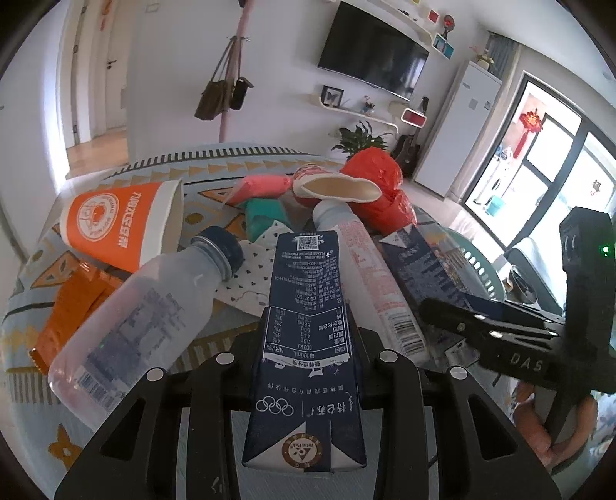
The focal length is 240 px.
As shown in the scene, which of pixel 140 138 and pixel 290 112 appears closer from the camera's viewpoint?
pixel 140 138

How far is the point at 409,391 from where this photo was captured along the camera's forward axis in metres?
0.060

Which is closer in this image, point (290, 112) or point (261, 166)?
point (261, 166)

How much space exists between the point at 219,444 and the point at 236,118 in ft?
6.105

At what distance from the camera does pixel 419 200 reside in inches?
88.28

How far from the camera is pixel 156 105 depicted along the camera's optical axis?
44.03 inches

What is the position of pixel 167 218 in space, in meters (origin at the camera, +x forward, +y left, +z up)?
(0.137, 0.094, 0.025)

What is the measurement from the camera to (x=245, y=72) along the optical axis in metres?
1.233

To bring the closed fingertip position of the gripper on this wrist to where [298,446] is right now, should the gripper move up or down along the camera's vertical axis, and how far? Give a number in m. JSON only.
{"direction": "down", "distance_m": 0.023}

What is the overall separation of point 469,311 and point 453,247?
8.15 inches

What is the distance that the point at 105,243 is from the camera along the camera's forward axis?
125 millimetres

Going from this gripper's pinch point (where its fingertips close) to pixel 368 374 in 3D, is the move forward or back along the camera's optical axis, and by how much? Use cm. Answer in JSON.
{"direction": "back", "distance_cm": 5.5}

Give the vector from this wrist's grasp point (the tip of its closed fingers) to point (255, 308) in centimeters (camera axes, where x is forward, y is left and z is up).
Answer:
(3.1, 3.7, -0.3)

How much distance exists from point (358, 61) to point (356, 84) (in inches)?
9.10

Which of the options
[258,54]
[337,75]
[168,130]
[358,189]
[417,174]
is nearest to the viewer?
[358,189]

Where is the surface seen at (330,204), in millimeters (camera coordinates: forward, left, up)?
(216, -21, 48)

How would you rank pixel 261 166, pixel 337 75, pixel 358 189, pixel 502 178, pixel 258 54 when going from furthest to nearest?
pixel 502 178 → pixel 337 75 → pixel 258 54 → pixel 261 166 → pixel 358 189

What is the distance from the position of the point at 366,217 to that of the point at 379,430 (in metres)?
0.227

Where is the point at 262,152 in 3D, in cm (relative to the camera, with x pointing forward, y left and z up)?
(33.2, 7.0, 15.6)

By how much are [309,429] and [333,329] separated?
4.3cm

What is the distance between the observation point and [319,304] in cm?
10.6

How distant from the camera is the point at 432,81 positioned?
1.768 metres

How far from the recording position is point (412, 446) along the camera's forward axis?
40 mm

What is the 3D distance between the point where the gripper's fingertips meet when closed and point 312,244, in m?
0.041

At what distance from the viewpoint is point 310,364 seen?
83 millimetres

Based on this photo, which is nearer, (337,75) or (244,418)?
(244,418)

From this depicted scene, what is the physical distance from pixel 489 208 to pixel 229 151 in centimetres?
406.3
